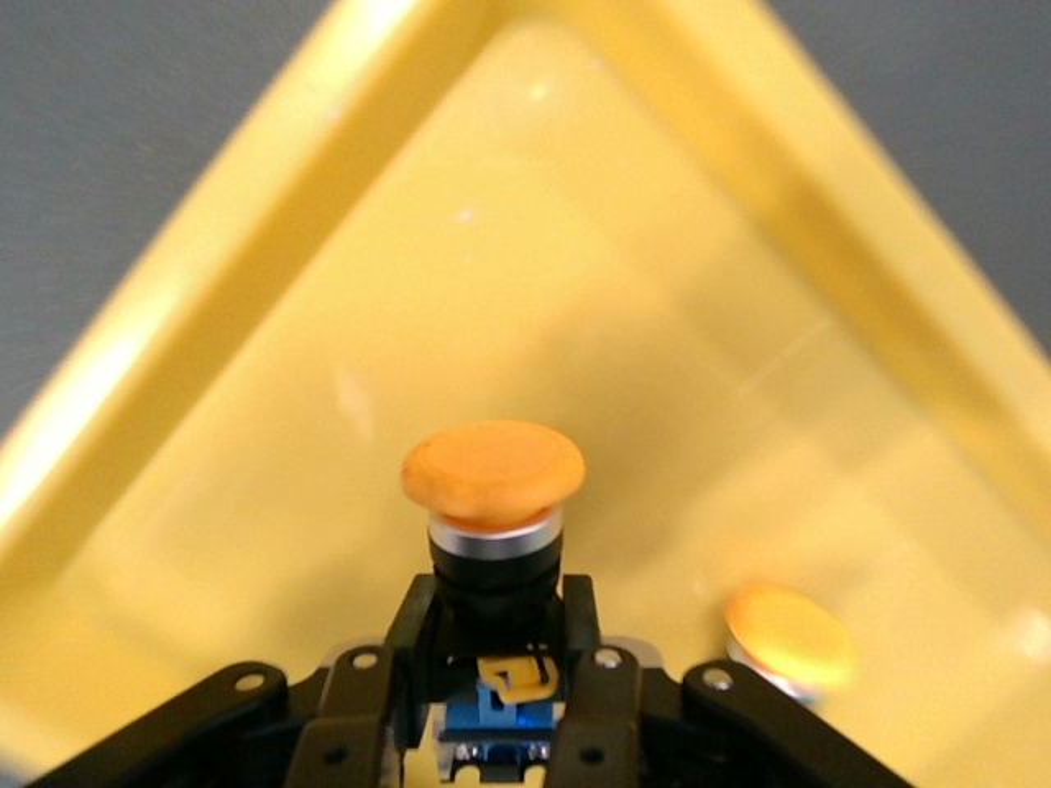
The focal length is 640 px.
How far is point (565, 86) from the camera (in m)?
0.16
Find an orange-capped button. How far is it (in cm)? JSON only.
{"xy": [486, 475], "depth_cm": 13.0}
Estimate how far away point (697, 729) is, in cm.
10.3
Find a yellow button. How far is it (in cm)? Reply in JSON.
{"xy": [782, 631], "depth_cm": 19.5}
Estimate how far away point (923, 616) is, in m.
0.22
